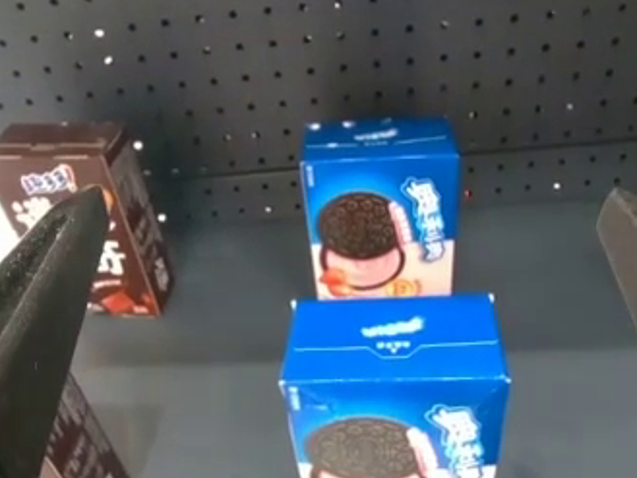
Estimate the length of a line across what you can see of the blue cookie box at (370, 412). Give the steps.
Real size ≈ 9.1 cm
Edges: (289, 412), (504, 412)
Size in the image = 504 − 289 = 215 px
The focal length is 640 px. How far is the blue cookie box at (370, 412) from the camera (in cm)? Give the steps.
Depth = focal length × real size ÷ size in the image = 640 × 9.1 ÷ 215 = 27.1 cm
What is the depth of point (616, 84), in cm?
49.4
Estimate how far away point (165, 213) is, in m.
0.592
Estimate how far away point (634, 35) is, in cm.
46.9
